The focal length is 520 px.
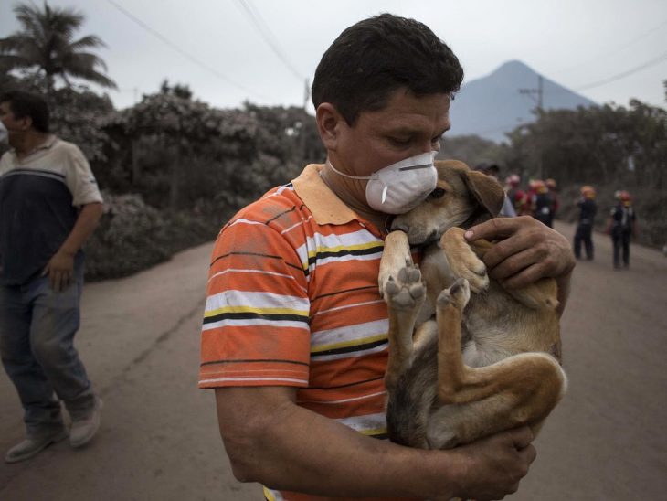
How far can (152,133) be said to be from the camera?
18.0 m

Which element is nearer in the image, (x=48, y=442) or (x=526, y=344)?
(x=526, y=344)

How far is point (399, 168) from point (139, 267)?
11347mm

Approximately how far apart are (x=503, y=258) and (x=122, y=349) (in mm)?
5895

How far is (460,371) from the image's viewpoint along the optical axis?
66.7 inches

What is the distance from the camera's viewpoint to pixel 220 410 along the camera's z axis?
128 cm

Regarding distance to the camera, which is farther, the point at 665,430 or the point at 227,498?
the point at 665,430

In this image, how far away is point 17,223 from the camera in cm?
402

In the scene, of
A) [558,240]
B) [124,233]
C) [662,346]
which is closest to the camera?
[558,240]

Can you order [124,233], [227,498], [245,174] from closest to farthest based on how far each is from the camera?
[227,498] → [124,233] → [245,174]

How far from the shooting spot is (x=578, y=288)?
1095 centimetres

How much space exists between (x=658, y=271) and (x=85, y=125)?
52.0 feet

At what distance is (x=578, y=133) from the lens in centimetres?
3650

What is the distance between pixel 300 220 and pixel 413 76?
0.52m

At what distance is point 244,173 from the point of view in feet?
72.4

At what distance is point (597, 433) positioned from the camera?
4.79 meters

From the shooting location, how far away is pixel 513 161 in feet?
162

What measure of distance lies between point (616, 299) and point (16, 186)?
402 inches

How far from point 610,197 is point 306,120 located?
66.3ft

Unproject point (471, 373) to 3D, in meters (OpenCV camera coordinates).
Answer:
(0.45, 0.40, 1.72)

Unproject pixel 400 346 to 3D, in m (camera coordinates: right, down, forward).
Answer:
(0.20, 0.28, 1.56)

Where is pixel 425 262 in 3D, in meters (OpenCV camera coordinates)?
(0.37, 0.05, 2.09)

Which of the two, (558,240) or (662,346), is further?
(662,346)
